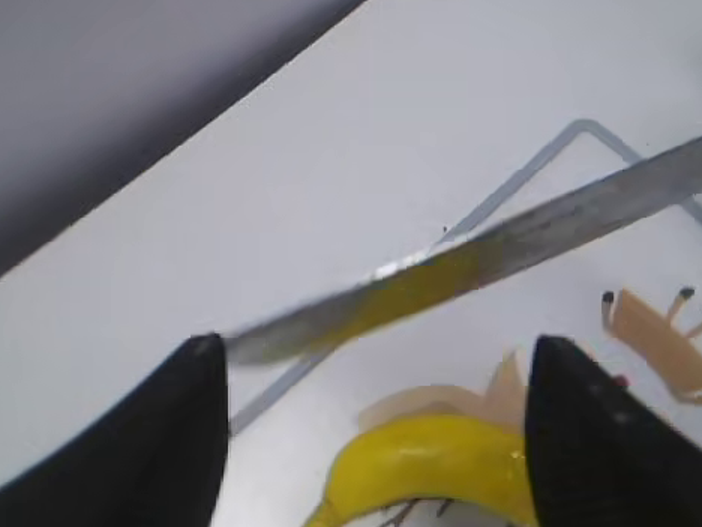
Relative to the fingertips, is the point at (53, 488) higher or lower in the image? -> The point at (53, 488) is lower in the image.
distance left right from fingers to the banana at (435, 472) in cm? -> The lateral offset of the banana at (435, 472) from the gripper fingertips is 2.8 cm to the right.
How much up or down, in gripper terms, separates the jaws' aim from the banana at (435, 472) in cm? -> In the gripper's frame, the banana at (435, 472) sits relative to its pointing line, up or down, at 14.8 cm down.
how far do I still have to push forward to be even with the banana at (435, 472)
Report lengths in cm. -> Projected onto the approach axis, the distance from the fingertips to the banana at (435, 472) comes to 15.3 cm.
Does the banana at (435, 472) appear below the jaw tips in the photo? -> Yes.
